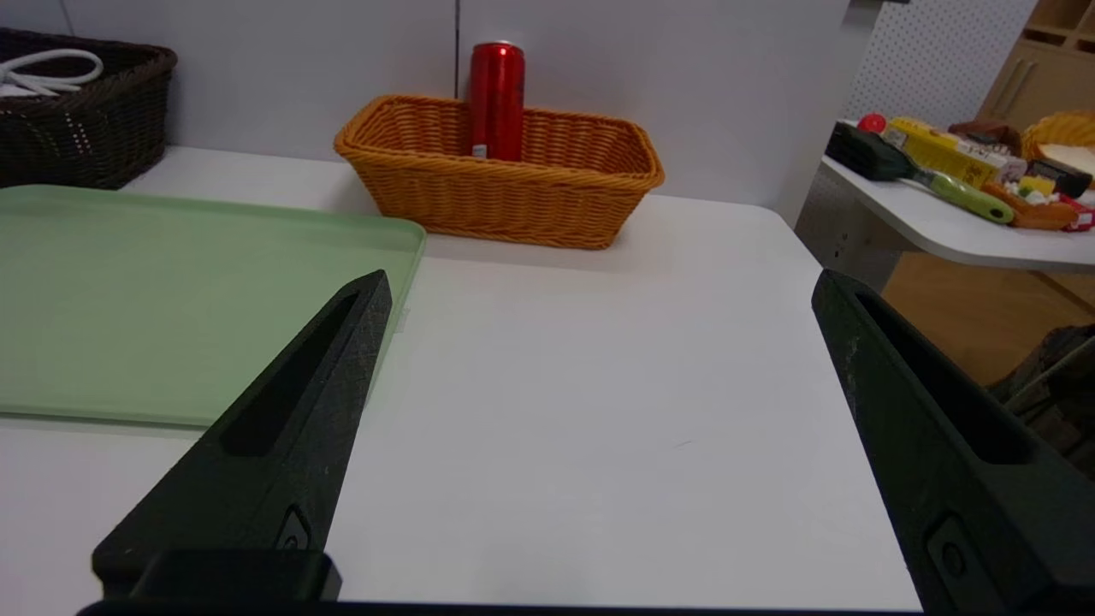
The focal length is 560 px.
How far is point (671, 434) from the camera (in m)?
0.351
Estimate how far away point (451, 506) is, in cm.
28.9
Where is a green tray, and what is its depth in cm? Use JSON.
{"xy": [161, 289], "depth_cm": 41.2}
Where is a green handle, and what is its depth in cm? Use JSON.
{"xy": [952, 189], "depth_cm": 78.8}
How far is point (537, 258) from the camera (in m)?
0.519
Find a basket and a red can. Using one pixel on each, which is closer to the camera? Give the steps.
Basket: pixel (557, 199), depth ≈ 49.3 cm
Red can: pixel (496, 82), depth ≈ 55.0 cm
Depths: 49.3 < 55.0
Answer: basket
